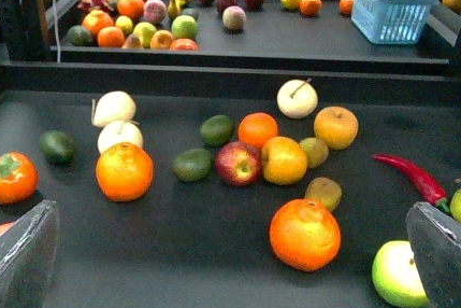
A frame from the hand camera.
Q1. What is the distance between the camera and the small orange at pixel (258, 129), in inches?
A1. 32.1

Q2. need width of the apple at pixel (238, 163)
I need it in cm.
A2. 8.1

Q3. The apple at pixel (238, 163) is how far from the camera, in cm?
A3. 74.3

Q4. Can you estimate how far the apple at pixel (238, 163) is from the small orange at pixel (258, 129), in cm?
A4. 10.4

